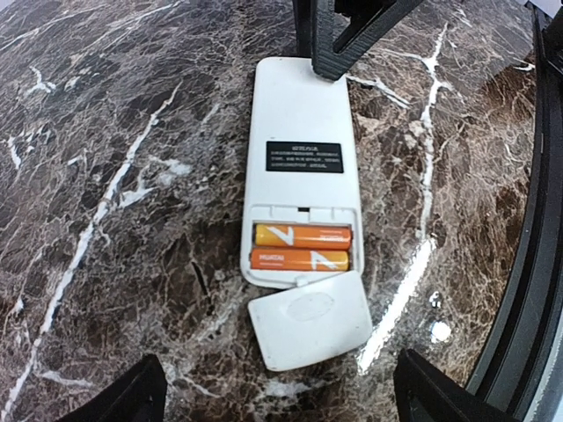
> So how far away from us is the battery at pixel column 323, row 237 in this picture? Use centimetres.
13.2
> What's the z-distance of the black printed label from the camera? Use centimetres.
14.2
> Estimate the physical length of the black printed label from the picture. Use centimetres.
3.6
